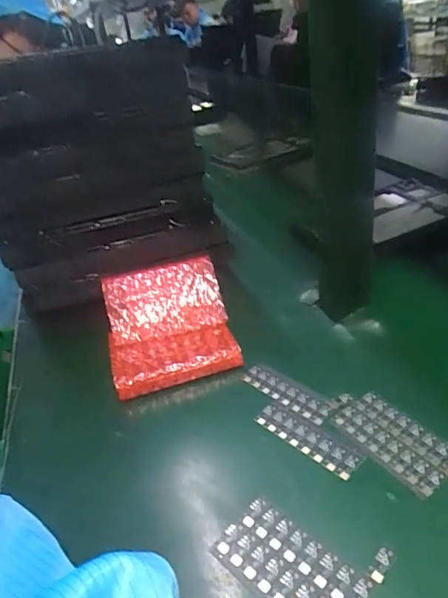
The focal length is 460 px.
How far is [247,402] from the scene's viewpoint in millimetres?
421

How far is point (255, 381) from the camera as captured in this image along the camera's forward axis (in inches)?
17.36

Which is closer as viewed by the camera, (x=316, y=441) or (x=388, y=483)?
(x=388, y=483)

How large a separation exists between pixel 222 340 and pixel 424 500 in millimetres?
229

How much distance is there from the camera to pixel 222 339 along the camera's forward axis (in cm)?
47.3

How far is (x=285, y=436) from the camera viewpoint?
15.01 inches

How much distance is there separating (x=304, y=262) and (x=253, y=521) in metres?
0.448

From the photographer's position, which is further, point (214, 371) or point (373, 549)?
point (214, 371)

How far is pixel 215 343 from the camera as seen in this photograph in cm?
46.9

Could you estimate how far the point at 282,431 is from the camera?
15.18 inches

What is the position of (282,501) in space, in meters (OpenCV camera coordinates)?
(0.042, 0.146, 0.331)

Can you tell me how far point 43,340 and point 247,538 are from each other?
1.057 ft

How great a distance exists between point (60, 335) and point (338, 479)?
1.108 ft

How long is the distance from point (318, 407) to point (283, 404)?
32 millimetres

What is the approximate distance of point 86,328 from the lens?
0.523 meters

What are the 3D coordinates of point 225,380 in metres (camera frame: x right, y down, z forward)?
(0.002, 0.081, 0.457)

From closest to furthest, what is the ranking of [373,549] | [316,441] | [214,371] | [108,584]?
[108,584] → [373,549] → [316,441] → [214,371]

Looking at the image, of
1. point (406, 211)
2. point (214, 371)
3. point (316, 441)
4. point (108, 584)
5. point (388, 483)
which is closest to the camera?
point (108, 584)

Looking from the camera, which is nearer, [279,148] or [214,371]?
[214,371]

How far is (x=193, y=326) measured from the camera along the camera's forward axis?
0.489 meters

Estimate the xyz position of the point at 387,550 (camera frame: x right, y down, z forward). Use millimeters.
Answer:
(104, 159, 292)

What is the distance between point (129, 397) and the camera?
43.9 centimetres

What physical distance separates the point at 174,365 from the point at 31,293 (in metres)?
0.193
